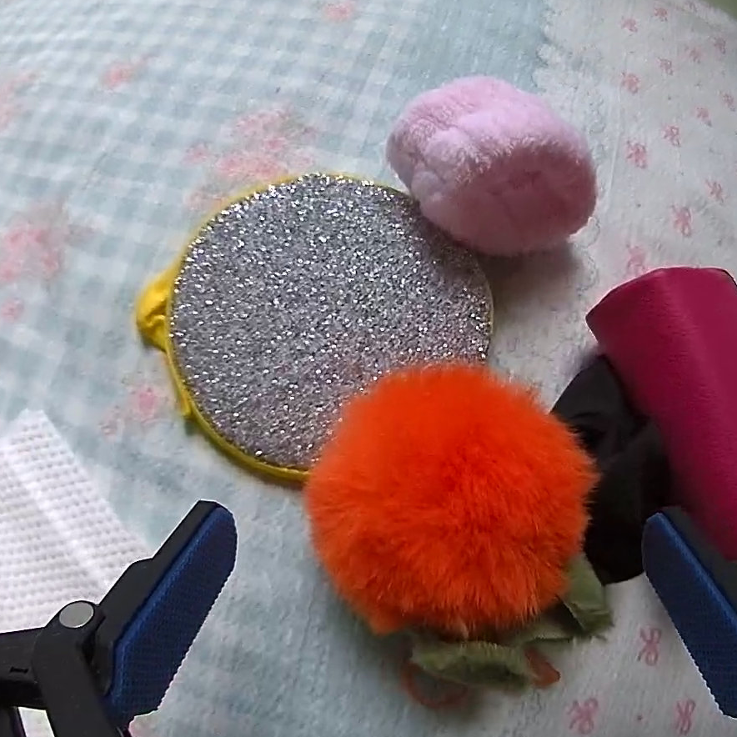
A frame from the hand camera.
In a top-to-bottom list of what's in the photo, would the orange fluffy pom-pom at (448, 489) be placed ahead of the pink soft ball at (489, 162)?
No
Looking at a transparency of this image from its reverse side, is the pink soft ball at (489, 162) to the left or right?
Left
